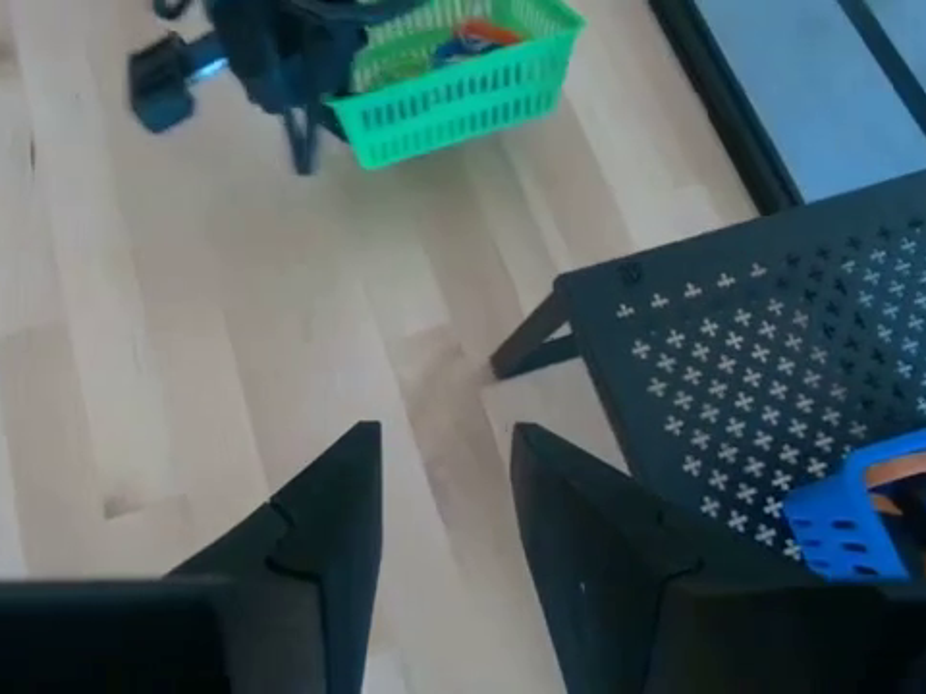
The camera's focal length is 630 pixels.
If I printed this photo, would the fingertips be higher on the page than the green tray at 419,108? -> no
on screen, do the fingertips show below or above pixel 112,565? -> above
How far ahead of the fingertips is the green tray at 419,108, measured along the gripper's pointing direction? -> 11.1 inches
